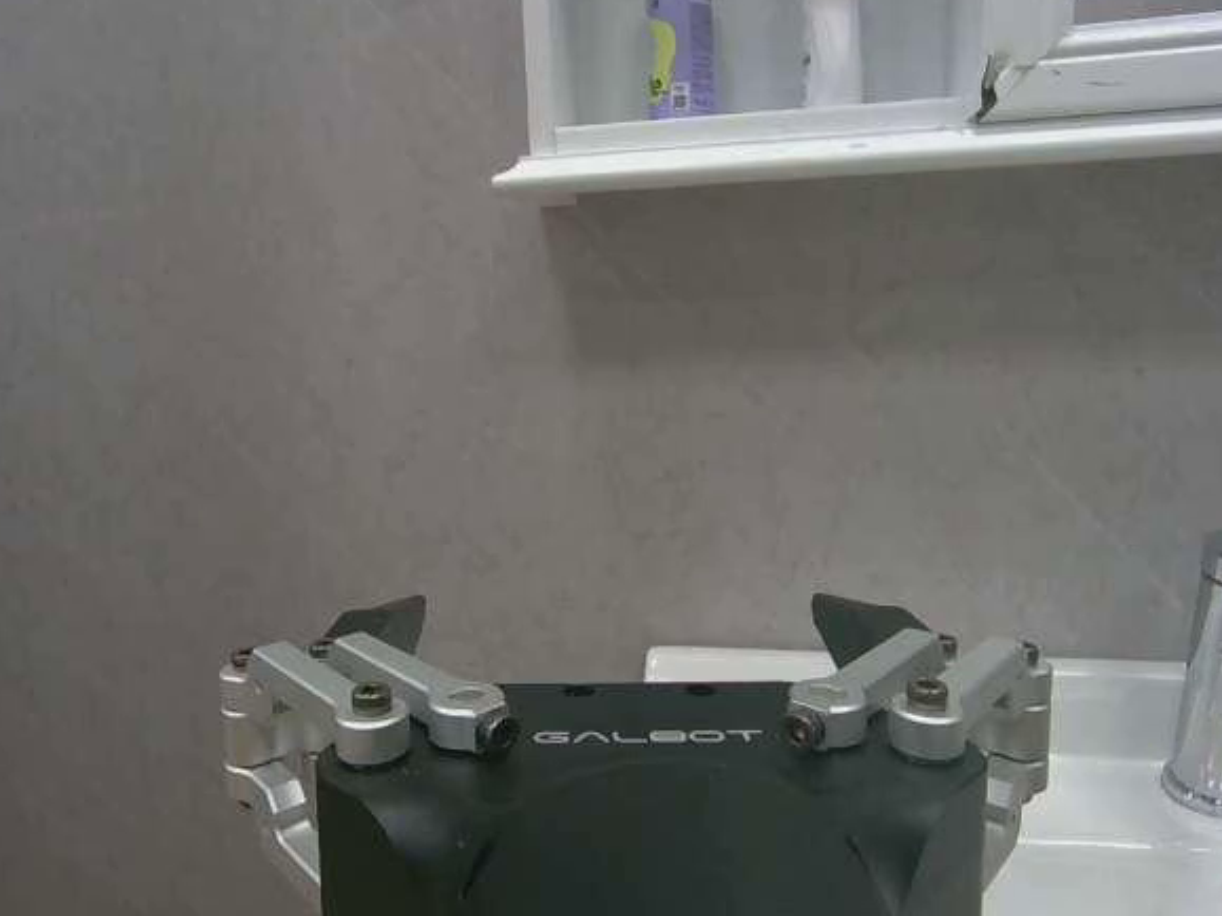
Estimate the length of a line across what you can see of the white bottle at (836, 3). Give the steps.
Real size ≈ 3.3 cm
Opposite edges: (804, 5), (856, 3)
Size in pixels = √((856 − 804)² + (5 − 3)²) = 52 px
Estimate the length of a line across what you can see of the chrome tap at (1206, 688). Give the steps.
Real size ≈ 19.2 cm
Opposite edges: (1206, 541), (1206, 813)
Size in pixels = 813 − 541 = 272 px
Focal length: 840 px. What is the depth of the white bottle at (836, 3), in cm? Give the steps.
Distance from the camera = focal length × real size / size in pixels = 840 × 3.3 / 52 = 53.3 cm
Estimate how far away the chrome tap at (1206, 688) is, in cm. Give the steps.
Distance from the camera = focal length × real size / size in pixels = 840 × 19.2 / 272 = 59.3 cm
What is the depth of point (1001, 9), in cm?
47.4
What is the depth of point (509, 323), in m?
0.682
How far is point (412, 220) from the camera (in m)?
0.684
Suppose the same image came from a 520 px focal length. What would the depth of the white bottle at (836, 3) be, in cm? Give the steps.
Distance from the camera = focal length × real size / size in pixels = 520 × 3.3 / 52 = 33.0 cm
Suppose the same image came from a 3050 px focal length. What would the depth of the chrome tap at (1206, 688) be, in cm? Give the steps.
Distance from the camera = focal length × real size / size in pixels = 3050 × 19.2 / 272 = 215.3 cm
